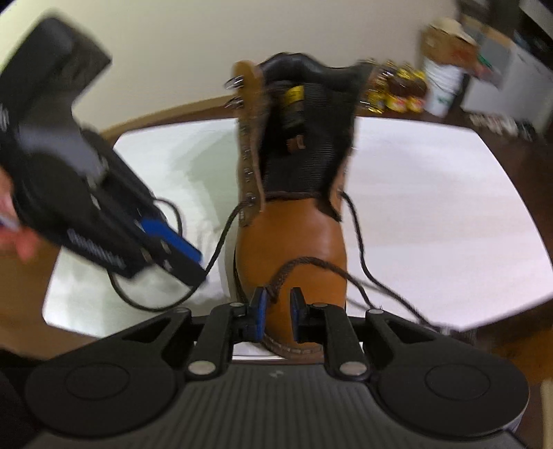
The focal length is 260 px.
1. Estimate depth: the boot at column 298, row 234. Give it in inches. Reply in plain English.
Seen from the camera, the boot at column 298, row 234 lies at a depth of 7.9 inches.
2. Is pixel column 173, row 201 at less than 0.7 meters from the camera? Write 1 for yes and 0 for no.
1
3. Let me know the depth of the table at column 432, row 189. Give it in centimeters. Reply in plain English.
In camera coordinates, the table at column 432, row 189 has a depth of 34.2 centimeters.
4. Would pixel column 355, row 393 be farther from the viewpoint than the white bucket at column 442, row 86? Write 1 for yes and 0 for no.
0
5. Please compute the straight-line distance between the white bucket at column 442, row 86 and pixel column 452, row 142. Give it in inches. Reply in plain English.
The segment joining the white bucket at column 442, row 86 and pixel column 452, row 142 has a length of 58.0 inches.
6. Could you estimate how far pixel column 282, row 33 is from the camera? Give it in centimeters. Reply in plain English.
Relative to the camera, pixel column 282, row 33 sits at a depth of 130.5 centimeters.
